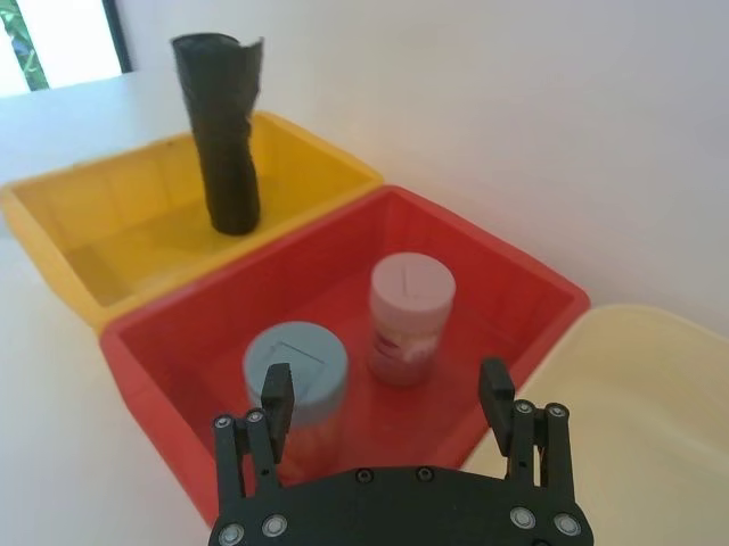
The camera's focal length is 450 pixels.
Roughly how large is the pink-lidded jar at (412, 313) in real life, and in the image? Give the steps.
Physical size ≈ 8.9 cm
Edges: (411, 384), (413, 253)
Size in pixels = √((413 − 411)² + (384 − 253)²) = 131 px
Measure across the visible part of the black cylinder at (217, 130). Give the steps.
Physical size ≈ 16.2 cm
Edges: (217, 33), (217, 229)
Size in pixels = 229 − 33 = 196 px
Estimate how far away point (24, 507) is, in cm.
23.9
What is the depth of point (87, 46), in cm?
85.4
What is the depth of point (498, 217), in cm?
41.1
